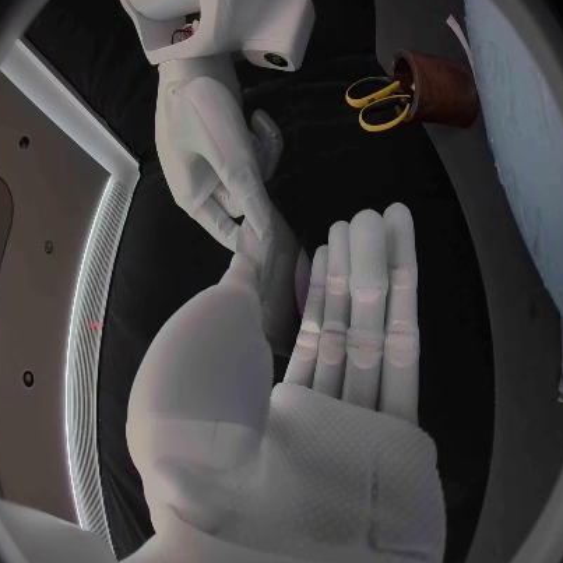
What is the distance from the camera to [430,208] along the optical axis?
52.6 cm

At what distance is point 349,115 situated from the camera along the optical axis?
0.682m

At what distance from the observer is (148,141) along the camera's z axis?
1043mm

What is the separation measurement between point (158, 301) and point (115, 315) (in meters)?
0.461

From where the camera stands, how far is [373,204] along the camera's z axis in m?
0.587

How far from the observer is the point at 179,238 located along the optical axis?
823 millimetres

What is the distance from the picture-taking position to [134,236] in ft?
3.173

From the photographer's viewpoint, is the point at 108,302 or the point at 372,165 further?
the point at 108,302

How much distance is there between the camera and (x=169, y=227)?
2.842 feet

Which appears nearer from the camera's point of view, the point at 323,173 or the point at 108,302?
the point at 323,173

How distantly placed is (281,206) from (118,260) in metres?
1.150

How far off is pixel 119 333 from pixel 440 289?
151.7 centimetres

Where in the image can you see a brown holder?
(436, 90)

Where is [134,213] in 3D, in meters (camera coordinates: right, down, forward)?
(-1.000, -0.396, 1.031)

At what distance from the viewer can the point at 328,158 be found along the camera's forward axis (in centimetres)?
66.9

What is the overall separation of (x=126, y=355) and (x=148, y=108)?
4.048 ft

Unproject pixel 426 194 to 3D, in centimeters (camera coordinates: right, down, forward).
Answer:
(51.9, -25.4, 53.8)
